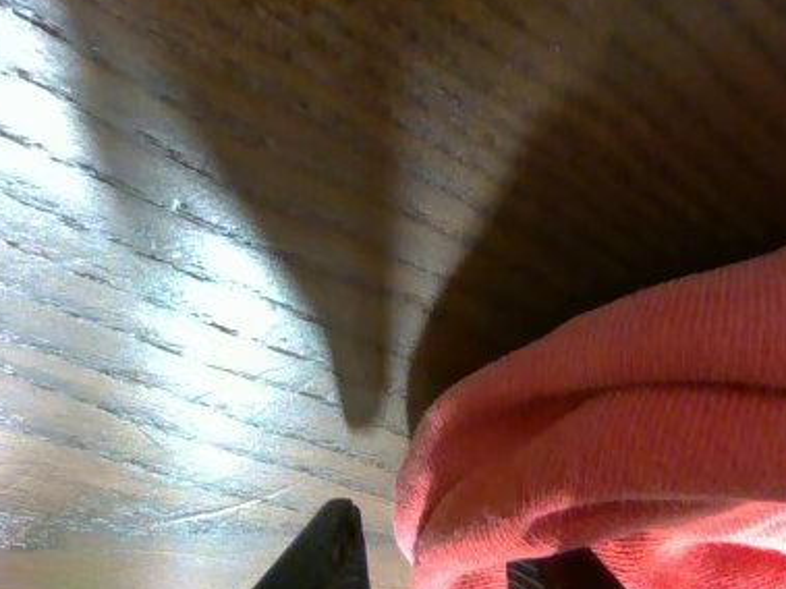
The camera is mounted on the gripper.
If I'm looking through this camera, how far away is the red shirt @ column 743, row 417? 7.0 cm.
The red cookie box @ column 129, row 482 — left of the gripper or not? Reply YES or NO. Not in the image.
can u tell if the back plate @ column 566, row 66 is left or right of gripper Back plate not visible.
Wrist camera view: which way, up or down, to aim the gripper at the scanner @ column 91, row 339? No scanner in view.
